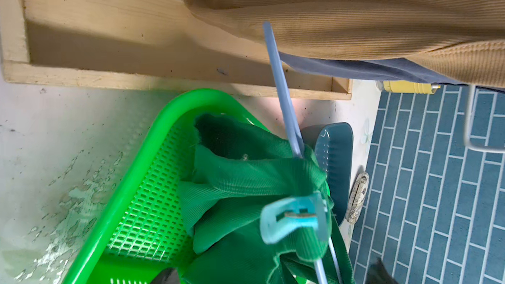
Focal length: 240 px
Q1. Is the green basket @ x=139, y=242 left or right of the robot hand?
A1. left

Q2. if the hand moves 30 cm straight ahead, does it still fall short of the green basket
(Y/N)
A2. N

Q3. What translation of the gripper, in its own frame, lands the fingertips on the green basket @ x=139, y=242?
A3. 17.4 cm to the left, 17.7 cm down, 16.3 cm forward

